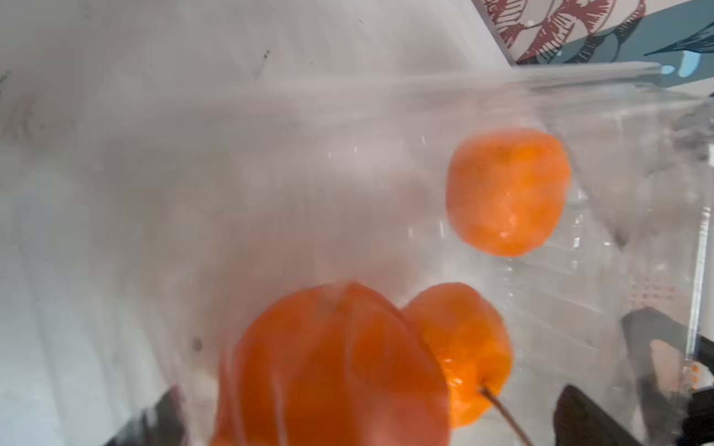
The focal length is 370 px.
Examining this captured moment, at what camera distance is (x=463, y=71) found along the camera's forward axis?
25.6cm

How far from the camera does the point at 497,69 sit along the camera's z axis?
0.285 metres

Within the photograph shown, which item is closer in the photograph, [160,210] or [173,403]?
[173,403]

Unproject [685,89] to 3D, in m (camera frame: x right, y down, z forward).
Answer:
(0.297, -0.113, 0.318)

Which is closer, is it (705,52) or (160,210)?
(160,210)

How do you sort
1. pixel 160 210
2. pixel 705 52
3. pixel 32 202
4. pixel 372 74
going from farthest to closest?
pixel 705 52 > pixel 372 74 > pixel 160 210 > pixel 32 202

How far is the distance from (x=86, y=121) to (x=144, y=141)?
1.7cm

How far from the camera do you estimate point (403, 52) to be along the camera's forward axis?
21.6 cm

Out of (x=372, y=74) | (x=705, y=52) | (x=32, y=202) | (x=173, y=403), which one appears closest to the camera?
(x=173, y=403)

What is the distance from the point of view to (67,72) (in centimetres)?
11.8

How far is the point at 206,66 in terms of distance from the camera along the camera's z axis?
14.5 centimetres

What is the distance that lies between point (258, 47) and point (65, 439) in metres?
0.147

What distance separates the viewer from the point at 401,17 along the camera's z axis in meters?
0.214

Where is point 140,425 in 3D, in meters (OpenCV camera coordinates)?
(-0.046, 0.040, 0.084)

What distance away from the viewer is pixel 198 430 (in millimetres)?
152

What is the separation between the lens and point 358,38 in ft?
0.635

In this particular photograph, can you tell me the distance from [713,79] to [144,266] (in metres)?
0.434

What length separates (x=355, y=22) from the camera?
19.2 cm

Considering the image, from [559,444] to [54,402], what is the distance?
147 mm

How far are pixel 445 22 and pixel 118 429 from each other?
26.2 cm

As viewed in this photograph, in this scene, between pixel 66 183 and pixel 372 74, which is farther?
pixel 372 74

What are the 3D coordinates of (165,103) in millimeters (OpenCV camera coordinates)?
(-70, -42, 136)

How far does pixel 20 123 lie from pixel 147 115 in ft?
0.111
